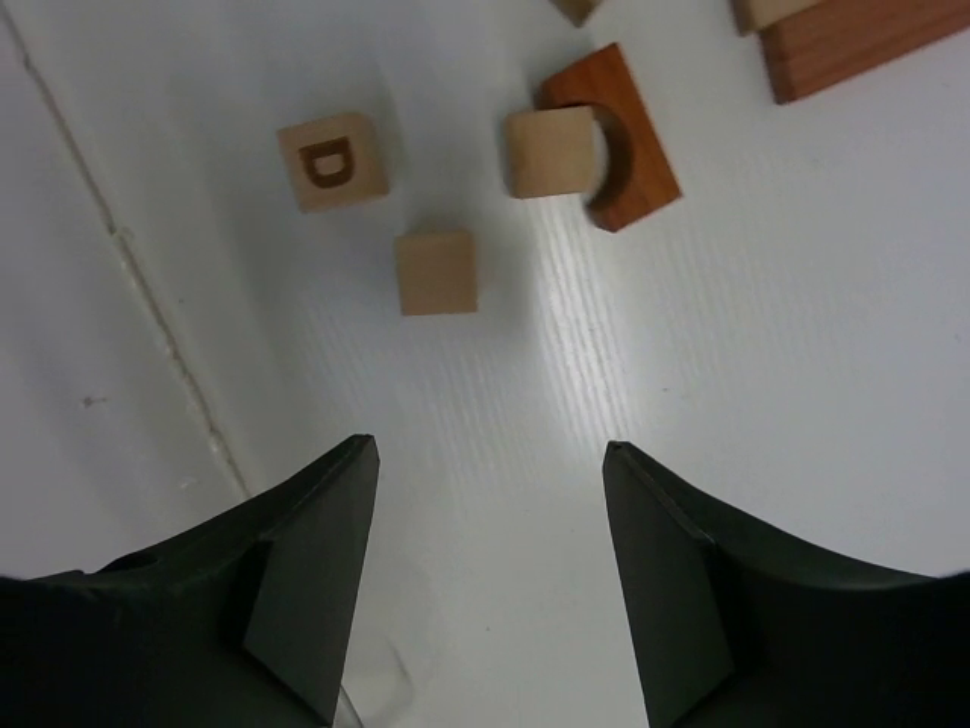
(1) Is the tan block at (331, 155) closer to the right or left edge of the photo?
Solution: Left.
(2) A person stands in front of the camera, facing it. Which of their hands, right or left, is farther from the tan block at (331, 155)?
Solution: Left.
